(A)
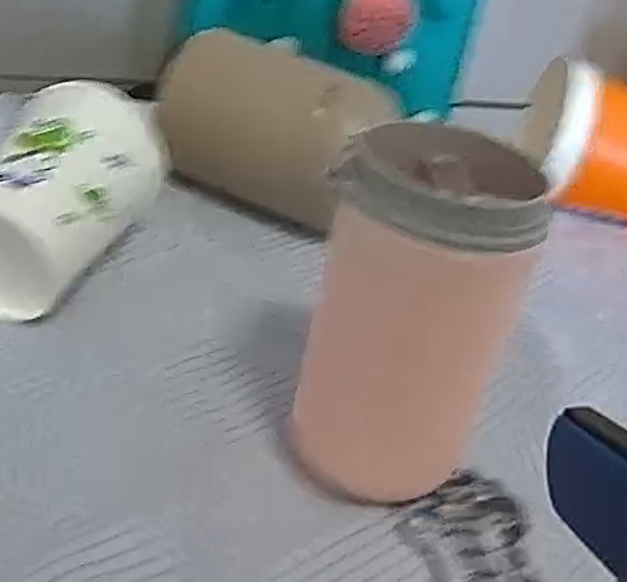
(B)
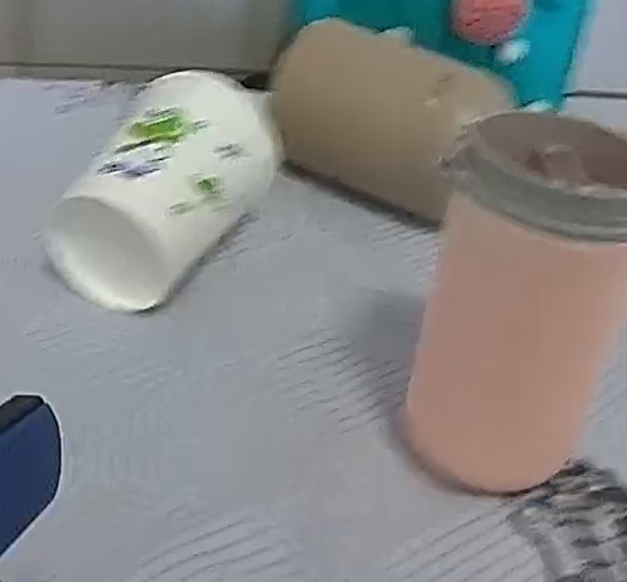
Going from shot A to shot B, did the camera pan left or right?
Left.

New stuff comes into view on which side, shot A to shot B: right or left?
Left.

